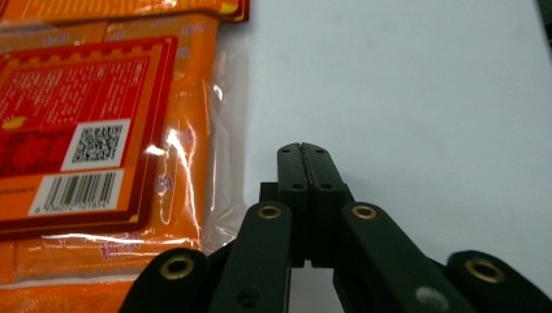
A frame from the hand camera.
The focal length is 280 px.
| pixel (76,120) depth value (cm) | 14.4 |
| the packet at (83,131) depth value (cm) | 14.1 |
